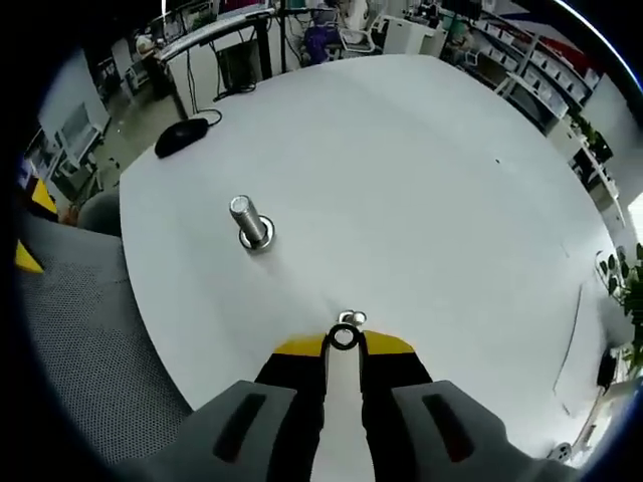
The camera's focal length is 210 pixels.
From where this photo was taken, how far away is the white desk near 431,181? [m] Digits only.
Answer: 0.260
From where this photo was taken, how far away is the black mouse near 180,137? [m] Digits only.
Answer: 0.255
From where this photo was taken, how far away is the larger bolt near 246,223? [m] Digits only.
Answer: 0.164
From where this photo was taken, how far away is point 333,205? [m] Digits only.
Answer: 0.233
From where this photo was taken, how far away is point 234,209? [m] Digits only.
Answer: 0.148
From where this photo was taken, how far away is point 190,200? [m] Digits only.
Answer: 0.229
